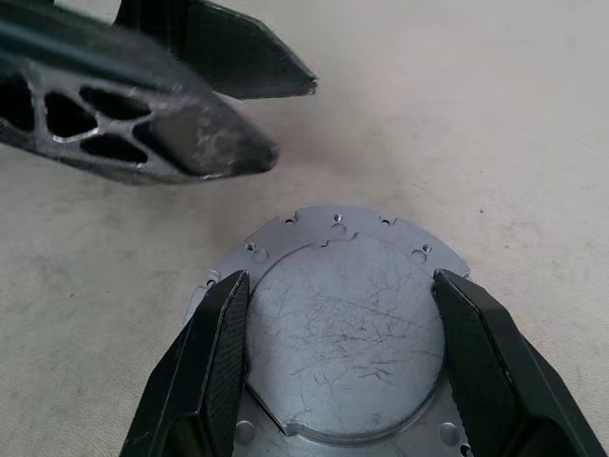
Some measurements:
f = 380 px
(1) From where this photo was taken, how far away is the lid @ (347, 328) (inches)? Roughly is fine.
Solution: Around 4 inches.
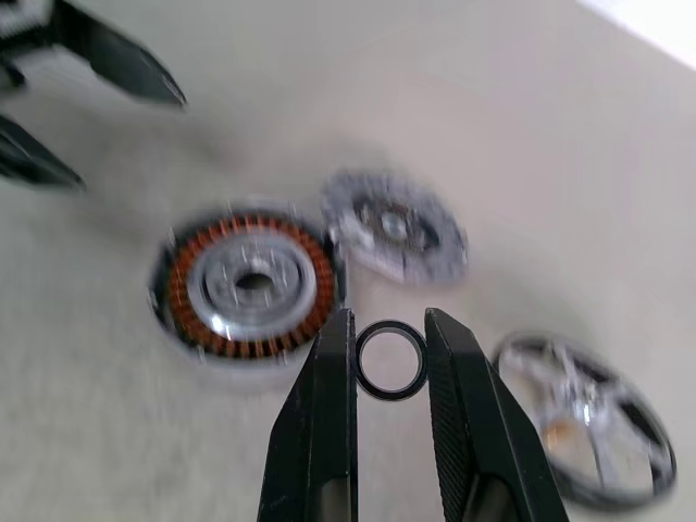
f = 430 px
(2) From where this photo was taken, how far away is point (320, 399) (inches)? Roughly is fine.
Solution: Around 3 inches.
